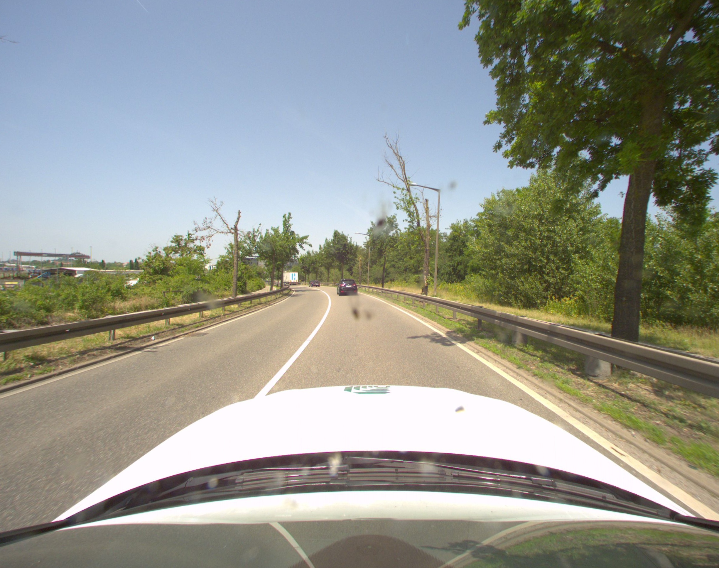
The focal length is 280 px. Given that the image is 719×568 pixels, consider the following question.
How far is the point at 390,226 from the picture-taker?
27972 millimetres

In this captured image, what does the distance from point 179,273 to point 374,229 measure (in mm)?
17133

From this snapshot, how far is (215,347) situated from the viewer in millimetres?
6925

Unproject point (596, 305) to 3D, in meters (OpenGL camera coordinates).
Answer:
(8.86, -0.80, -10.55)

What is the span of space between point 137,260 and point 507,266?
24.9 m

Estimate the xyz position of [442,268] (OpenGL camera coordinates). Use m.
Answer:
(11.96, 2.31, -40.97)

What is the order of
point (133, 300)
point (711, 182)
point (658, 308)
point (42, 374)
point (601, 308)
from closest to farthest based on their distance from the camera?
point (42, 374), point (711, 182), point (658, 308), point (601, 308), point (133, 300)

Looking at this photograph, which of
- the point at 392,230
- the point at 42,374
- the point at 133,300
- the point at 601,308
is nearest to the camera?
the point at 42,374

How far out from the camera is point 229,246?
125ft

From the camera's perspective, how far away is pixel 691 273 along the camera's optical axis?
27.4 ft

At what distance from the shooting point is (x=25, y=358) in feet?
16.7

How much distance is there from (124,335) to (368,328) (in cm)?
662

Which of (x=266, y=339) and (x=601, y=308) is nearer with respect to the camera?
(x=266, y=339)

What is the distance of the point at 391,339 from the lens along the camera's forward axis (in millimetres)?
7401

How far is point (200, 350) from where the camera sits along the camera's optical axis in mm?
6614

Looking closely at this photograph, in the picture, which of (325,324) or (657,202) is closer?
(657,202)

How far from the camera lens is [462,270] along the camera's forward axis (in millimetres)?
38144

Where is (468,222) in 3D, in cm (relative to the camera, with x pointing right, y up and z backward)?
(1513, 839, -3900)

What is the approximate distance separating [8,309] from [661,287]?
19.9 meters

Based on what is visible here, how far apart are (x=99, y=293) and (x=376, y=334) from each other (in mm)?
10882

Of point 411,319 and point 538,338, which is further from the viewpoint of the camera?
point 411,319

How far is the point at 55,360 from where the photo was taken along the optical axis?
5298 millimetres

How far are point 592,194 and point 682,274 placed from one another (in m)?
4.48
